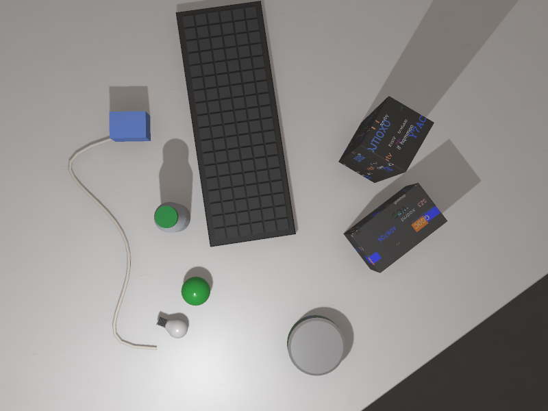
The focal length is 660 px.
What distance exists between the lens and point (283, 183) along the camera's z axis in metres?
0.988

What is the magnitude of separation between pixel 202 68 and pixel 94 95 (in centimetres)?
17.0

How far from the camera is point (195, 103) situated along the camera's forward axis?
988 mm

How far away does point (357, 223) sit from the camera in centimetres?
98.8

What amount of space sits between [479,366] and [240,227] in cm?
113.9

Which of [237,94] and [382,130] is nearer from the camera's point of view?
[382,130]

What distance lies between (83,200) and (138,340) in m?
0.226

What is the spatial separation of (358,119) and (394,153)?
8.79 inches

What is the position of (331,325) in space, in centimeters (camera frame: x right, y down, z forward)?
(8.4, 17.5, 96.3)

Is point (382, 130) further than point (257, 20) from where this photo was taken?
No

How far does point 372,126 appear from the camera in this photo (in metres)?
0.796

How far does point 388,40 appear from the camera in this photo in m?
1.013

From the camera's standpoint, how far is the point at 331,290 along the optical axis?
99.9 cm

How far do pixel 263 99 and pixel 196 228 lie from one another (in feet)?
0.719

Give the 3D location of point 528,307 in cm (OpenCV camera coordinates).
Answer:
(71.5, 28.8, 184.7)

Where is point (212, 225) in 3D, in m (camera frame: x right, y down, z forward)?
(-0.093, 0.029, 0.983)

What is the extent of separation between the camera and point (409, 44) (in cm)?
101.4

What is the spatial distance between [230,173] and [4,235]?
35.2 centimetres

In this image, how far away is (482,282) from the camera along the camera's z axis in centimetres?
100.6

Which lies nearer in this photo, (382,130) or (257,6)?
(382,130)

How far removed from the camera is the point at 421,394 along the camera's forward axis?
183.1cm
